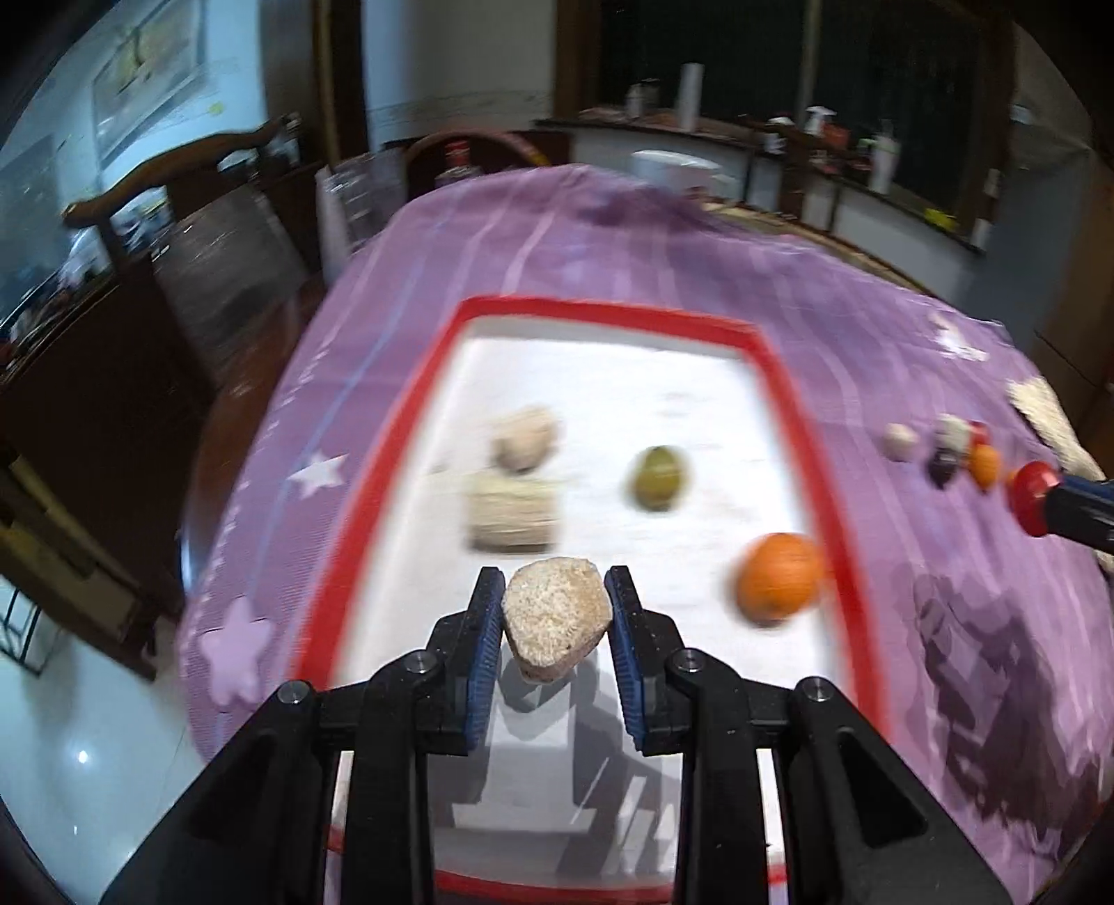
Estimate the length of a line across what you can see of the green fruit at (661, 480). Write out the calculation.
True size: about 2.4 cm
Edges: (636, 468), (682, 491)
Apparent size = sqrt((682 - 636)^2 + (491 - 468)^2) = 51 px
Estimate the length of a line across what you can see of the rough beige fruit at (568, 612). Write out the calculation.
True size: about 2.7 cm
Edges: (505, 637), (609, 596)
Apparent size = sqrt((609 - 505)^2 + (637 - 596)^2) = 112 px
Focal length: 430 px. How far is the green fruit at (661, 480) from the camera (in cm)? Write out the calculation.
Depth = focal length * true size / apparent size = 430 * 2.4 / 51 = 20.2 cm
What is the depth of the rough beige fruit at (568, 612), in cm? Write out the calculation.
Depth = focal length * true size / apparent size = 430 * 2.7 / 112 = 10.4 cm
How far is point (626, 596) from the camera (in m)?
0.102
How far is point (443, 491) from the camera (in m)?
0.202
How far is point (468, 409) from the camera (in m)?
0.241
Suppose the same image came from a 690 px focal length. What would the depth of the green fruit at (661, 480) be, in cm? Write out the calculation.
Depth = focal length * true size / apparent size = 690 * 2.4 / 51 = 32.5 cm
